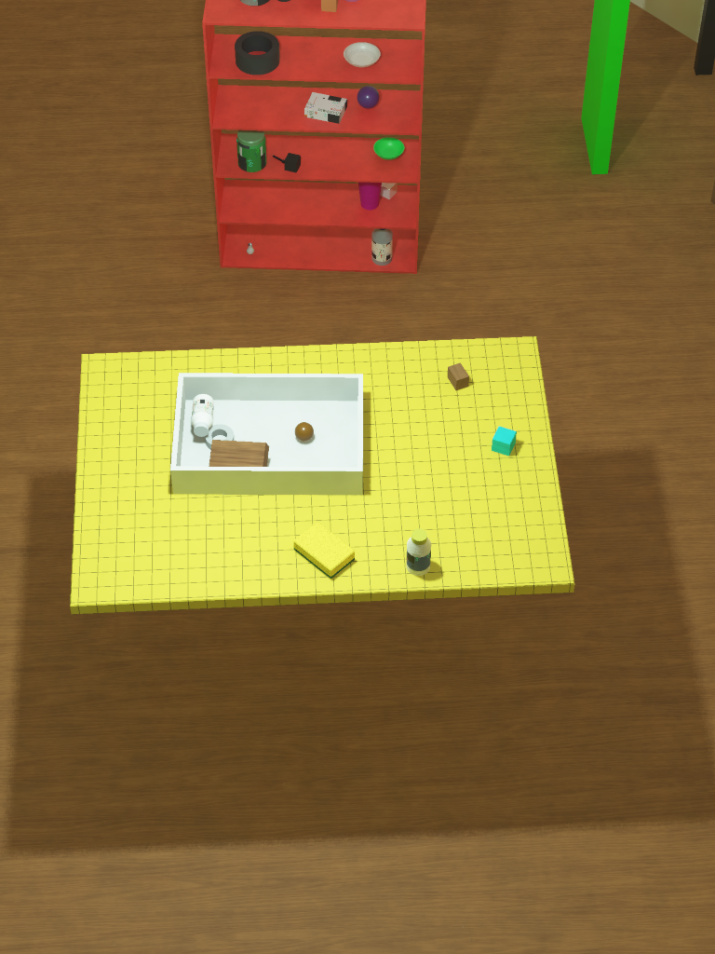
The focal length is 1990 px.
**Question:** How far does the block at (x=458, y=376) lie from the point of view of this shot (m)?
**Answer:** 4.15 m

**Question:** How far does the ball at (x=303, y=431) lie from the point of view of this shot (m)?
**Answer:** 4.04 m

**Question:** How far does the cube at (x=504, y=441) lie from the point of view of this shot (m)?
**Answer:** 4.03 m

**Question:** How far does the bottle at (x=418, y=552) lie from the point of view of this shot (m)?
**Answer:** 3.81 m

